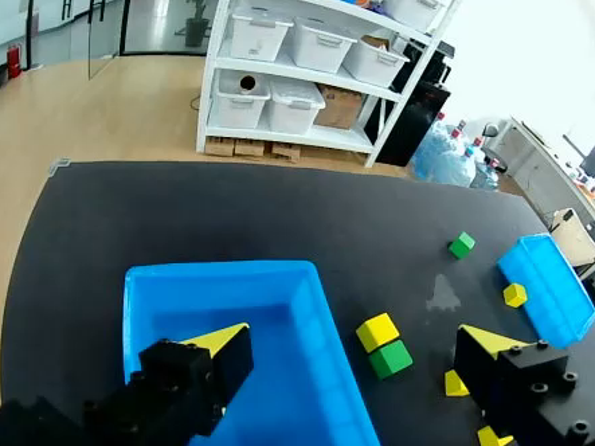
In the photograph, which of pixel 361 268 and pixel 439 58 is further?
pixel 439 58

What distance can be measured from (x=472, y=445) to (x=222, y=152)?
5.401 ft

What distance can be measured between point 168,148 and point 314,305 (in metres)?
1.589

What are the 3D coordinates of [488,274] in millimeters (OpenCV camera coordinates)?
(332, 93, 411)

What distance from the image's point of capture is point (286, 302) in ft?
0.958

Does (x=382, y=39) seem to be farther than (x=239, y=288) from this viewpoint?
Yes

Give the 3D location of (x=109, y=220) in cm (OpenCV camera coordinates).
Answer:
(-24.2, -0.3, 30.2)

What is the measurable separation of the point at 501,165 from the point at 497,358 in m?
2.259

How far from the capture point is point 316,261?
34.8 centimetres

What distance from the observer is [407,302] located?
1.103 feet

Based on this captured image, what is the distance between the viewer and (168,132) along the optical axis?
1607 mm

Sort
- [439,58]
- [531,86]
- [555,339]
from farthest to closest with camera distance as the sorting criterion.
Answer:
[531,86]
[439,58]
[555,339]

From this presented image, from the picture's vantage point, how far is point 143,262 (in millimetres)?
285

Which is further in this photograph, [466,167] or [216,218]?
[466,167]

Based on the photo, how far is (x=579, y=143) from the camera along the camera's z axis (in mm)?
1955

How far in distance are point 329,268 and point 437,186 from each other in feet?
1.183

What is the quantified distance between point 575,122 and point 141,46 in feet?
16.708

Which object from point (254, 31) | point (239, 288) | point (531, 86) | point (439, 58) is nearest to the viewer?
point (239, 288)

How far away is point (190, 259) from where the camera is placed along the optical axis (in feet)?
1.000

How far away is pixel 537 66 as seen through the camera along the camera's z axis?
173.1 cm

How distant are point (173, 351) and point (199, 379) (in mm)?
13

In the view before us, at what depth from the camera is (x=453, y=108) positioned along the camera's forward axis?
211.8cm

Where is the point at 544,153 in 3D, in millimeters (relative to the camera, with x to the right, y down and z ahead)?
(2179, -657, 1764)
